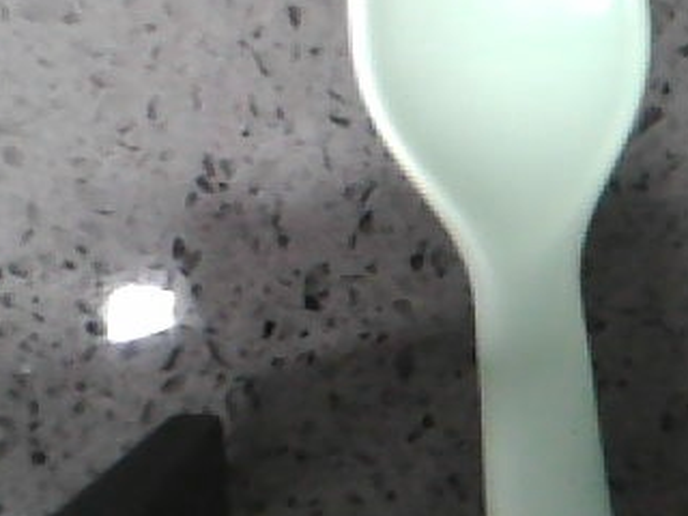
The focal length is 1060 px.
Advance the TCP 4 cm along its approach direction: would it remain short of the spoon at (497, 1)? No
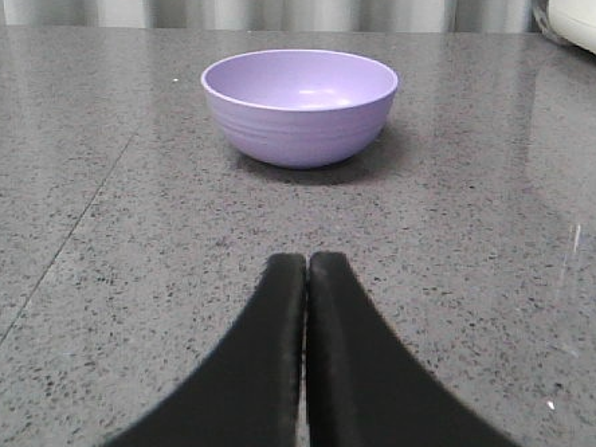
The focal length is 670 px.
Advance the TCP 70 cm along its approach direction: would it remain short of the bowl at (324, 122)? No
